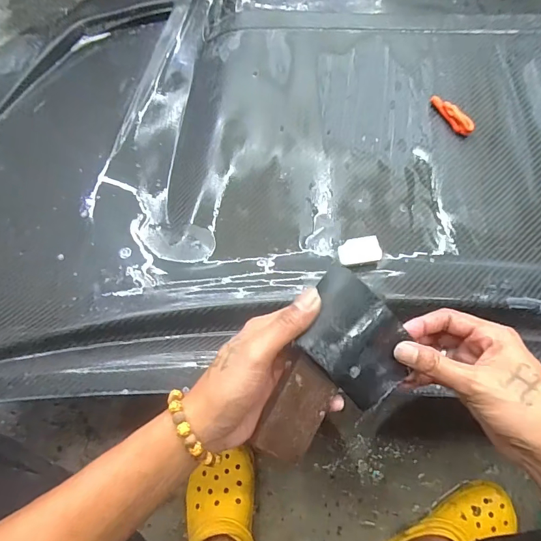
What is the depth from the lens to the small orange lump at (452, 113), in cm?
51.2
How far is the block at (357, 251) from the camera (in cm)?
47.7
